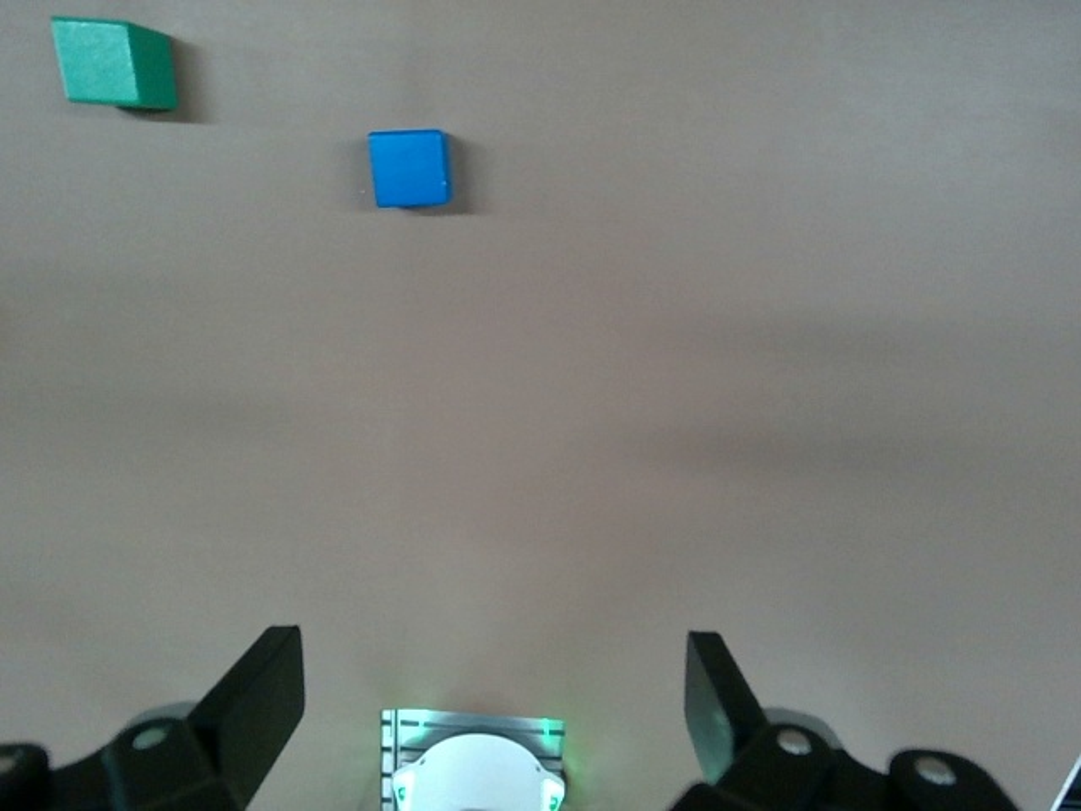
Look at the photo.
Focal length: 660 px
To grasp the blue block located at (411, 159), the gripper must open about 0.05m.
